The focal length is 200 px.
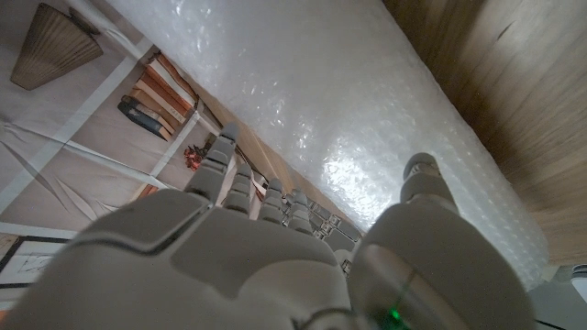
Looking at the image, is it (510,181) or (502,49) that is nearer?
(502,49)

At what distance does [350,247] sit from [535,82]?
0.327 meters

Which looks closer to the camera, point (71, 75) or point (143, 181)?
point (71, 75)

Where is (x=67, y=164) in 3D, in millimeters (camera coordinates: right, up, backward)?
(-429, 13, -380)

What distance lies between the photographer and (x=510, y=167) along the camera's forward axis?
0.646 feet

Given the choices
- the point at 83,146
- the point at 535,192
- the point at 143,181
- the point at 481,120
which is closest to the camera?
the point at 481,120

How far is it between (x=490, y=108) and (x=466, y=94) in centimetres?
2.1

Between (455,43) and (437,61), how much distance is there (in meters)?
0.016

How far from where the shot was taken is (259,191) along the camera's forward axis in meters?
0.926

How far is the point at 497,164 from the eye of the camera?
20.2 centimetres

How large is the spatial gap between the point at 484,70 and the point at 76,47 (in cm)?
55.2

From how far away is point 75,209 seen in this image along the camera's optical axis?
415 millimetres

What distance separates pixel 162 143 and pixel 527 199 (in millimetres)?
652

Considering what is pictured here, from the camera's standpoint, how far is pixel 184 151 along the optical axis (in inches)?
22.11

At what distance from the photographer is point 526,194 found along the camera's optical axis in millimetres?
212

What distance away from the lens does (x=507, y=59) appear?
13.7 centimetres

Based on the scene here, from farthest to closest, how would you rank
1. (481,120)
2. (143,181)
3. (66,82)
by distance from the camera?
(143,181)
(66,82)
(481,120)

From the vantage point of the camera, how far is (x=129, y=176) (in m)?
0.472

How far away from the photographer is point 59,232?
408 millimetres

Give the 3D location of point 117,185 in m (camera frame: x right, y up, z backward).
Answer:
(-0.406, -0.028, -0.461)

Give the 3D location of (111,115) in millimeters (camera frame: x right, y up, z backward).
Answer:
(-371, 104, -407)

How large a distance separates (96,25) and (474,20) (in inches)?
20.67

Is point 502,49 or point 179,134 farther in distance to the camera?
point 179,134
